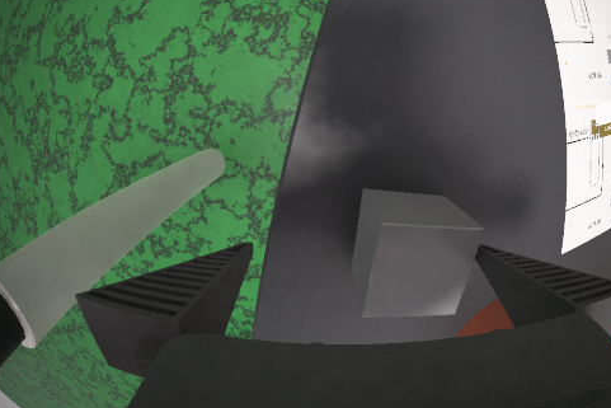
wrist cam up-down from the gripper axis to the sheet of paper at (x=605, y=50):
110 mm up.
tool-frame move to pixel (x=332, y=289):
15 mm left, then 38 mm down, then 29 mm forward.
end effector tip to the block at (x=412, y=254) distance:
20 mm.
